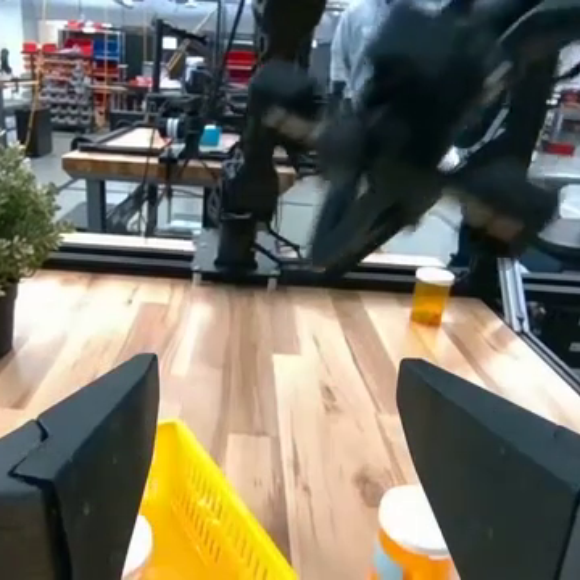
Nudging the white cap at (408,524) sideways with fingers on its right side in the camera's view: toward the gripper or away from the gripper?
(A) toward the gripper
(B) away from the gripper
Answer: (A)
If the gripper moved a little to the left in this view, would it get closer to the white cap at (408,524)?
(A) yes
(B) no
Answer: (B)
